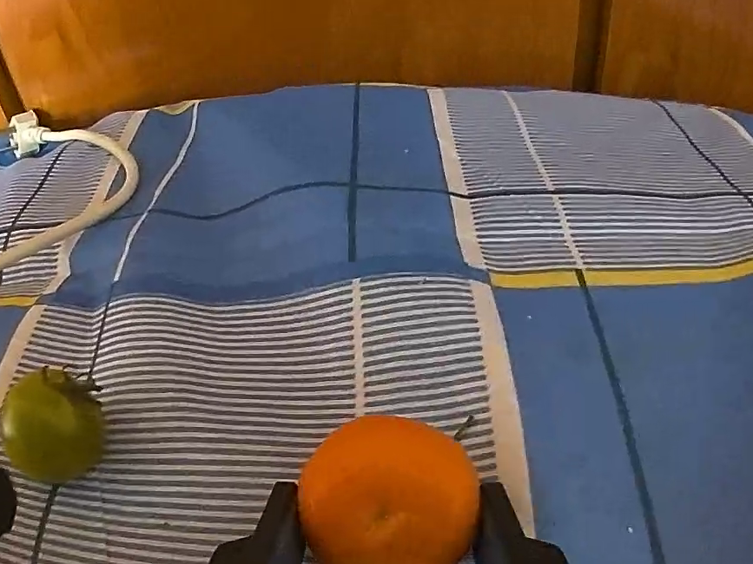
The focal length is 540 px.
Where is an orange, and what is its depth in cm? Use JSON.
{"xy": [386, 494], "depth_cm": 9.9}
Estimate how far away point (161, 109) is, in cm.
27.0
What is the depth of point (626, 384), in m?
0.144
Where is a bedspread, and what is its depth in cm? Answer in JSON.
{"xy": [743, 364], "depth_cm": 14.3}
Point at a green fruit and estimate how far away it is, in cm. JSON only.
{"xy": [53, 416], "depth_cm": 12.4}
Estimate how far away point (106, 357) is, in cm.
16.3
